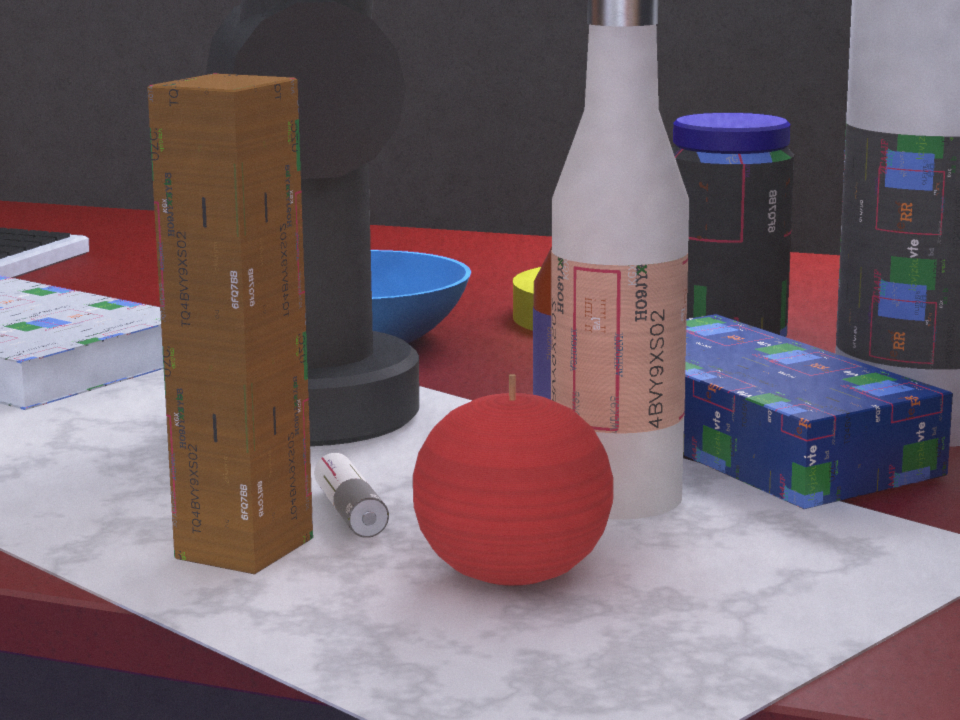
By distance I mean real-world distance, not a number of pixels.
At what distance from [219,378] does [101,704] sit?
3.415ft

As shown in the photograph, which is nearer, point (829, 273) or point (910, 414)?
point (910, 414)

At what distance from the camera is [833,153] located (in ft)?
4.29

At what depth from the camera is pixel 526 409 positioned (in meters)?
0.70

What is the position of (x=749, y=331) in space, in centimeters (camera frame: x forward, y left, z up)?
(94.3, -14.2, 1.5)

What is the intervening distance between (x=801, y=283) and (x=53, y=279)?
20.70 inches

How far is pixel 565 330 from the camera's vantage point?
78.2 centimetres

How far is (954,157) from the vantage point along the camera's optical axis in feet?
2.79

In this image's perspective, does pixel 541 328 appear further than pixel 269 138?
Yes

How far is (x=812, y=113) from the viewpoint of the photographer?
1.31 metres

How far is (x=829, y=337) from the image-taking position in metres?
1.10

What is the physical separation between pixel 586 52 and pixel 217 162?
70.5 cm

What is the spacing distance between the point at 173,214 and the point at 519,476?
17.2 cm

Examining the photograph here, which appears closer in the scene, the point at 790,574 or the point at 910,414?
the point at 790,574

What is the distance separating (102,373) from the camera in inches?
39.41

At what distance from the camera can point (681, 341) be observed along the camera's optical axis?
0.79 metres

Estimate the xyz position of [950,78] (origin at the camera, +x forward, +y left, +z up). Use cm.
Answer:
(84.2, -22.1, 13.2)
